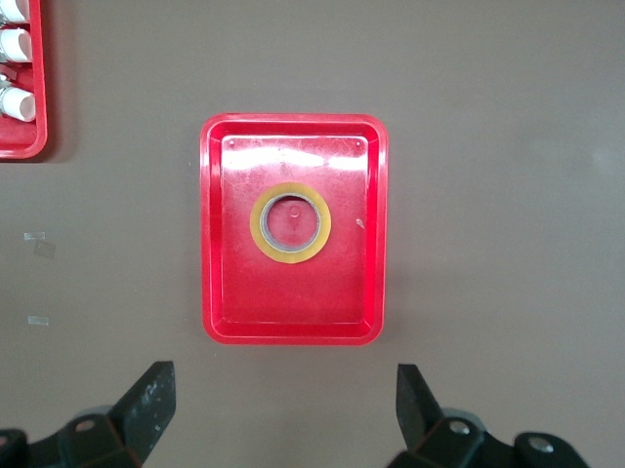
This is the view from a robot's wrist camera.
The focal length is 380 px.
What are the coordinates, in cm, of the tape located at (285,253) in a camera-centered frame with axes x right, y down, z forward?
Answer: -4.1, 2.6, 52.4
